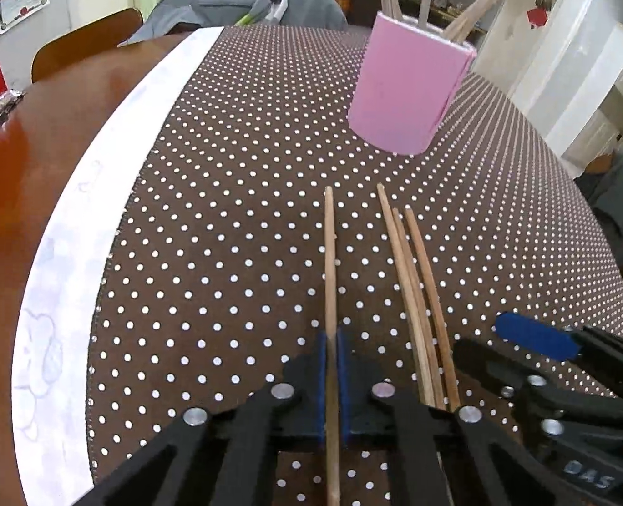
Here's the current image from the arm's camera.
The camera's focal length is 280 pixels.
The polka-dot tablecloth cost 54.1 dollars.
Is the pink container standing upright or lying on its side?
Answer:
Standing upright
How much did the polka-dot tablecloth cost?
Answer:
54.1 dollars
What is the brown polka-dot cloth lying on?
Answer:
A wooden table
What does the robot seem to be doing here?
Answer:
It seems to be picking up thin wooden sticks from a table.
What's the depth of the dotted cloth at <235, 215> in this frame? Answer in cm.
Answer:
15.8 cm
